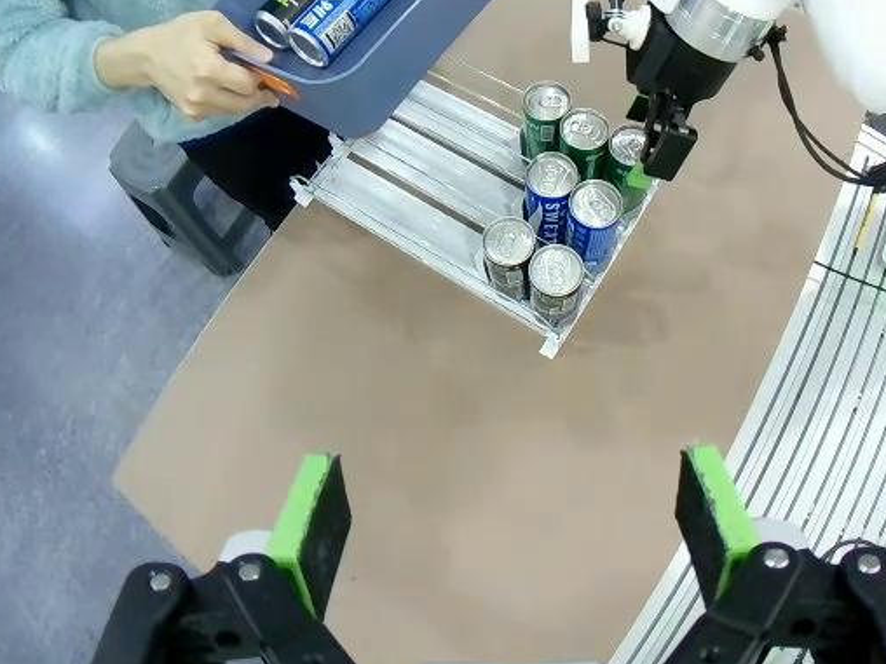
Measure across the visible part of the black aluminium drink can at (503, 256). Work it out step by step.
Physical span ≈ 4.3 cm
Edges: (483, 253), (528, 260)
Span in pixels = √((528 - 483)² + (260 - 253)²) = 46 px
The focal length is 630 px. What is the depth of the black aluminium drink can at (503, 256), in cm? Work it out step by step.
Distance = focal length × physical span / span in pixels = 630 × 4.3 / 46 = 58.9 cm
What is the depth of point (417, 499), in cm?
63.2
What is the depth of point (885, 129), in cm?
185.8
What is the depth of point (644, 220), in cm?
74.2
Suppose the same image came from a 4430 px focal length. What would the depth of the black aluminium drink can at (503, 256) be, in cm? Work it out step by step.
Distance = focal length × physical span / span in pixels = 4430 × 4.3 / 46 = 414.1 cm
